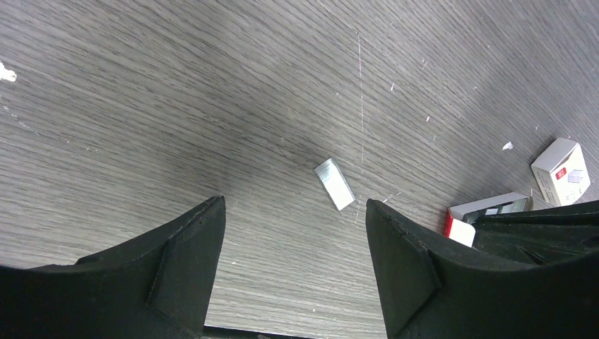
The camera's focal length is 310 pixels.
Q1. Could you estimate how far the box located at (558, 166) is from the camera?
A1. 22.1 centimeters.

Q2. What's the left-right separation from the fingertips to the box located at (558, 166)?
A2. 19.3 centimeters to the right.

